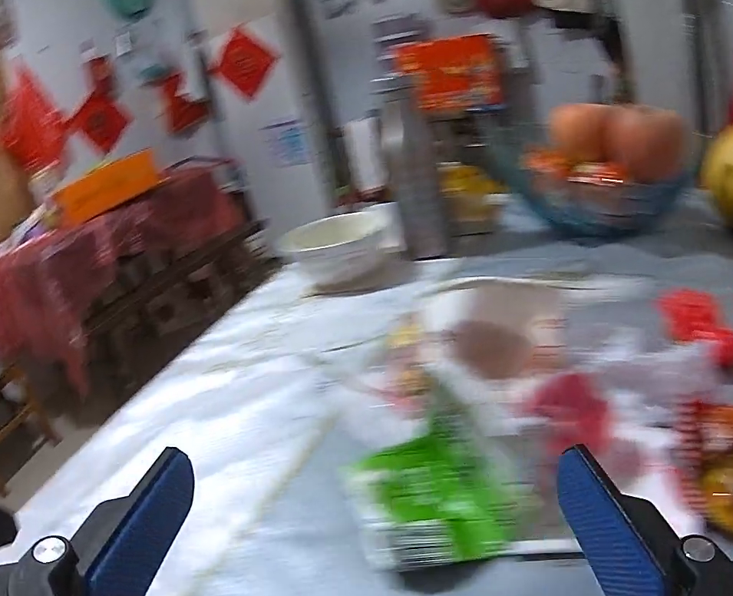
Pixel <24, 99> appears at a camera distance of 5.8 feet.
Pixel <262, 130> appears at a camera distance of 8.0 feet.
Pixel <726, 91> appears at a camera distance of 5.2 feet.
